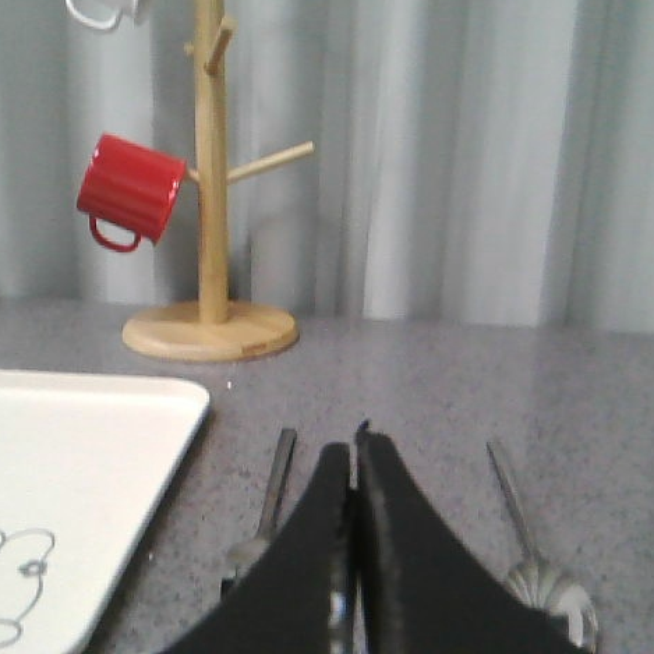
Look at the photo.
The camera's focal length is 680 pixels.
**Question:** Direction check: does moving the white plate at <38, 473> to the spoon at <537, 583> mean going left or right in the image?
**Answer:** right

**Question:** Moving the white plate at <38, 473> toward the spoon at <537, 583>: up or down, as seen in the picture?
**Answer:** down

